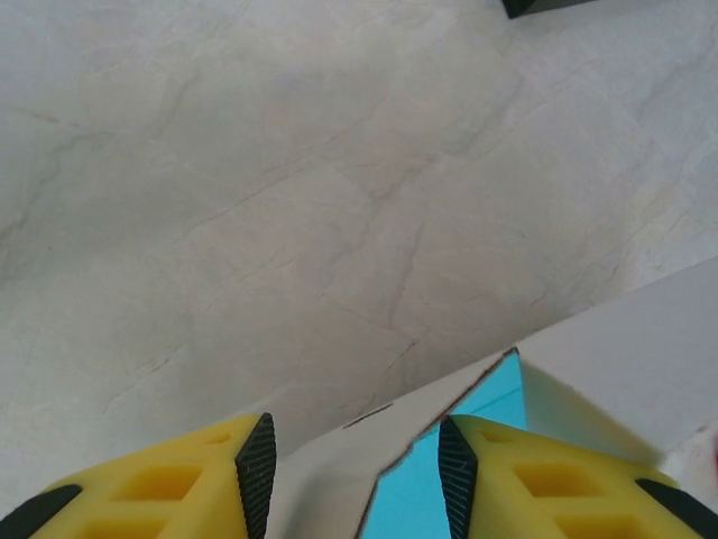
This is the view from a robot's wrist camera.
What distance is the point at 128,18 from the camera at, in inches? 8.0 in
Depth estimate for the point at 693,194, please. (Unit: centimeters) 36.3 cm
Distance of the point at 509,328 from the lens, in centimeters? 26.7 cm
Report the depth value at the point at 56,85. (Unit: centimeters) 18.7 cm
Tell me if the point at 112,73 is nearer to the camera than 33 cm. yep
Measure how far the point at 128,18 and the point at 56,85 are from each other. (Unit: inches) 1.8 in
